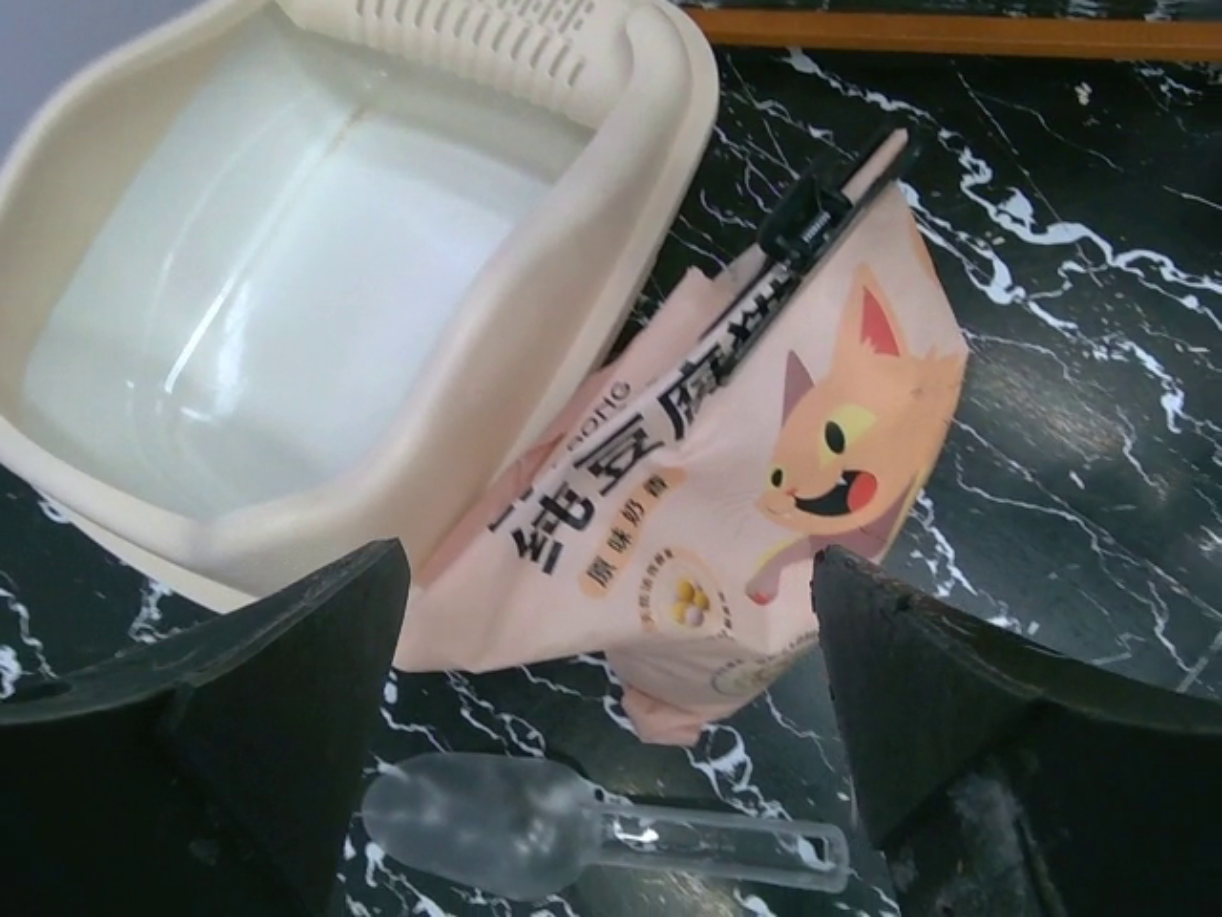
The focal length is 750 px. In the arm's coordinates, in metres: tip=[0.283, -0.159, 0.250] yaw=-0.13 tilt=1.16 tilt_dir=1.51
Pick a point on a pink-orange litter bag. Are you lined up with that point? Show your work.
Pink-orange litter bag: pixel (652, 539)
Spot straight below the gripper: (653, 613)
Offset right in the image: about -0.001 m
Offset up in the image: about 0.024 m
Image right, in the arm's axes = (cos(yaw), sin(yaw)) = (cos(-0.13), sin(-0.13)) = (0.992, -0.130)
Image up, in the arm's axes = (-sin(yaw), cos(yaw)) = (0.130, 0.992)
Move = offset right * image right + offset up * image up = -0.001 * (0.992, -0.130) + 0.024 * (0.130, 0.992) = (0.002, 0.024) m
Goal = tip + move = (0.283, -0.159) + (0.002, 0.024) = (0.285, -0.135) m
Distance to move = sqrt(0.002^2 + 0.024^2) = 0.024 m
Lined up (within 0.02 m)? 0.024 >= 0.02, so no
